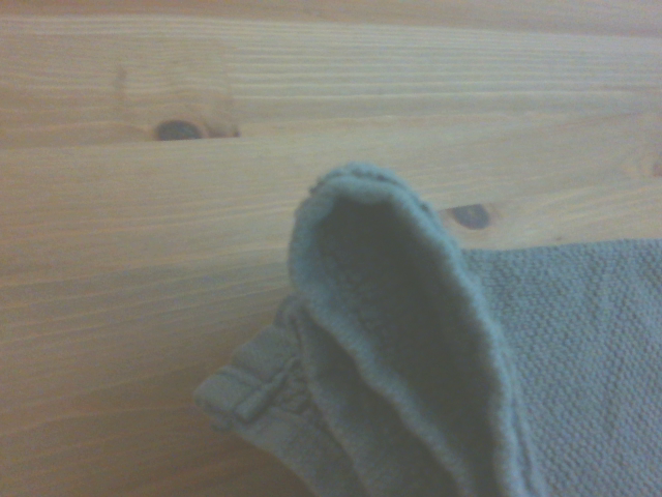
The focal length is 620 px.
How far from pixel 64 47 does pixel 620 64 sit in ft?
1.169

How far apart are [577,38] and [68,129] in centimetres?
33.0

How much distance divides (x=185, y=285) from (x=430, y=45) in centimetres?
19.9

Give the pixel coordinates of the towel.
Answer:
(415, 343)

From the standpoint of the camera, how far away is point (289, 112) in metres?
0.294

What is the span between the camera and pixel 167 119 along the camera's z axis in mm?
263

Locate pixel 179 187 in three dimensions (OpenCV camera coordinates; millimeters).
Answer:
(-61, -28, 258)

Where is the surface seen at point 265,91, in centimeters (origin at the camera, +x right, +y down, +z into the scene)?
(-2.9, -7.6, 29.1)

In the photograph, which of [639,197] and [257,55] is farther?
[639,197]

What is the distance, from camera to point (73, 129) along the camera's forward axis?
0.800 feet

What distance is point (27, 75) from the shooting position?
0.242 metres

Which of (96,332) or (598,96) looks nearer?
(96,332)

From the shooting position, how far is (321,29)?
1.039 feet

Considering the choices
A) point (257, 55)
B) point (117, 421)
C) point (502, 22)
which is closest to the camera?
point (117, 421)

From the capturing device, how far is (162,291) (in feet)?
0.803

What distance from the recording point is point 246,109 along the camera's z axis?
0.929 feet

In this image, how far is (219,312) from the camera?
9.97 inches

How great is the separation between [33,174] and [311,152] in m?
0.119
